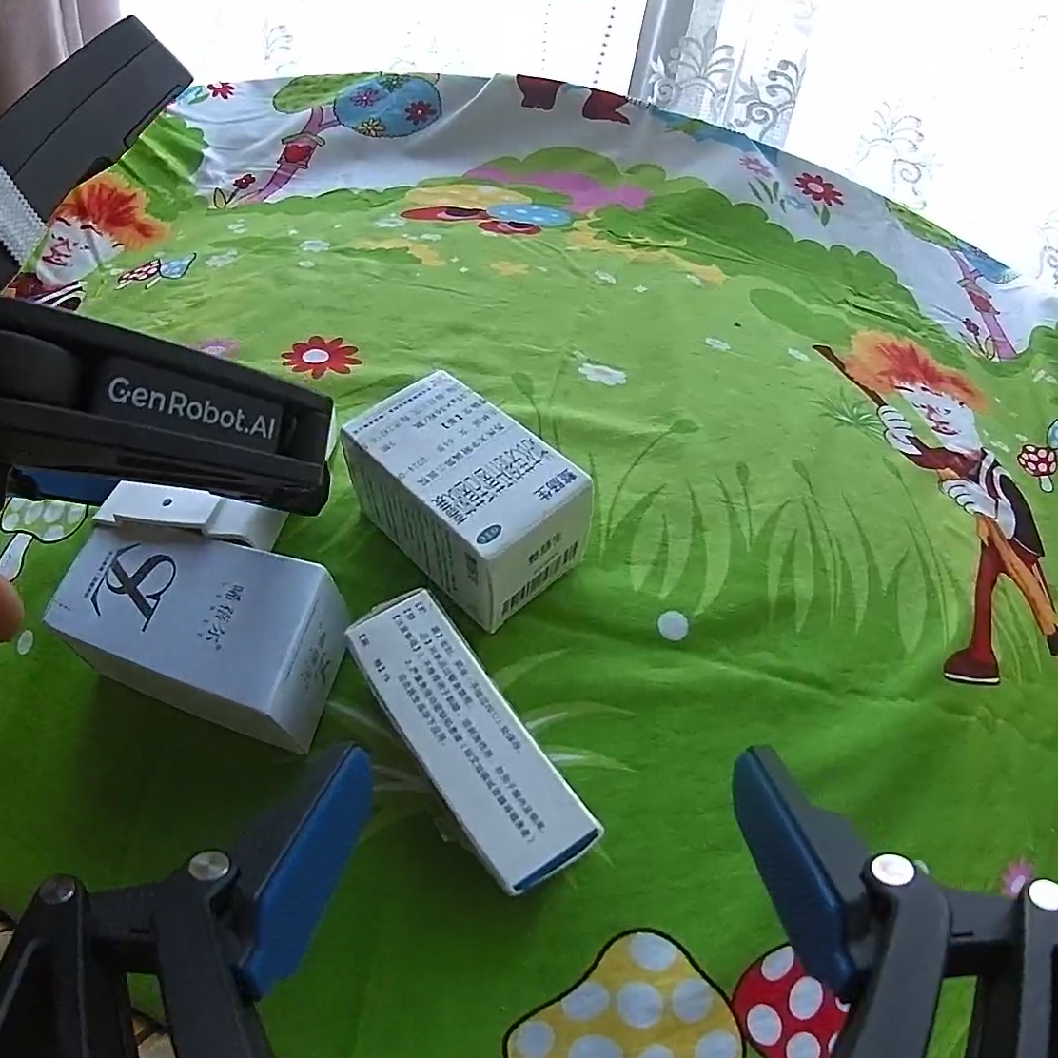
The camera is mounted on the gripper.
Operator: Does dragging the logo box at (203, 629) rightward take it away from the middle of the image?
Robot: no
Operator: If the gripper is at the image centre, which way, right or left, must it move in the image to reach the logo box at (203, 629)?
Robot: left
